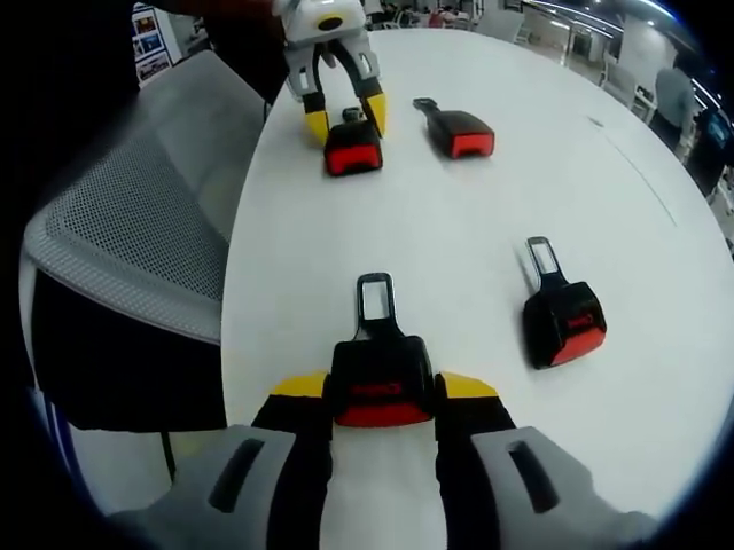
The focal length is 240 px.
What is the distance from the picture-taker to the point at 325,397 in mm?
92

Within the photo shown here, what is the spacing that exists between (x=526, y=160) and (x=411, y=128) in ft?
0.45

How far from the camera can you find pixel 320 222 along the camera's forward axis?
18.9 centimetres

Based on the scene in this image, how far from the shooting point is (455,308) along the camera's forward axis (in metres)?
0.14

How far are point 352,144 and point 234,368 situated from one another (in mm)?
201

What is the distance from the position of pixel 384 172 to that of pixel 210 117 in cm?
33.3

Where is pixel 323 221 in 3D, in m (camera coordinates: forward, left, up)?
(0.189, 0.040, 0.040)

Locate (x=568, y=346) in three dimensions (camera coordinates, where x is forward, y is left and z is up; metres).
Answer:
(0.095, -0.105, -0.040)

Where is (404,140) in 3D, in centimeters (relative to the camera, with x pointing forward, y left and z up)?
(23.5, -3.3, 14.2)

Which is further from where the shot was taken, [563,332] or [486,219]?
[486,219]

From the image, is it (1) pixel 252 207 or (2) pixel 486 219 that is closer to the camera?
(2) pixel 486 219

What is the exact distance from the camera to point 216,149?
30.3 centimetres

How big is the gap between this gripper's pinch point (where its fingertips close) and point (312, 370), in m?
0.04

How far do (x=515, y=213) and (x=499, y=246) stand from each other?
1.61 inches

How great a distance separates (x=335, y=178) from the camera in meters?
0.21

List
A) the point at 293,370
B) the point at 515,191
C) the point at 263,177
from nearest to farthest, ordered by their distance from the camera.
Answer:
1. the point at 293,370
2. the point at 515,191
3. the point at 263,177

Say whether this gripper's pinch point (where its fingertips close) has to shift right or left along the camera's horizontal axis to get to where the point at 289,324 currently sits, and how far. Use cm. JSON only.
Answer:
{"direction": "left", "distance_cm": 5.9}

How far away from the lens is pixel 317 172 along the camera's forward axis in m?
0.23

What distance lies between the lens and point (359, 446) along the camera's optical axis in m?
0.11

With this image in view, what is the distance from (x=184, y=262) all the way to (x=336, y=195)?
0.15 meters

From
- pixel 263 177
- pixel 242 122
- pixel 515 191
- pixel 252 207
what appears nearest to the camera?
pixel 515 191

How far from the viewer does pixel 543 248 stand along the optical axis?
152 mm

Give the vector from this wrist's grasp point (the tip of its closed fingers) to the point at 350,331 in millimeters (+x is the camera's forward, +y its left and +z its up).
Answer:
(18, 18, 26)

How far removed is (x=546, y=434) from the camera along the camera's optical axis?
9.2 cm

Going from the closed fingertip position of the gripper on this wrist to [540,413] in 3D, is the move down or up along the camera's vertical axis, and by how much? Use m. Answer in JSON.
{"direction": "down", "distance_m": 0.022}

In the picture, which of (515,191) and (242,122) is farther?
(242,122)

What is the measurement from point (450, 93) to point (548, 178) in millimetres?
232
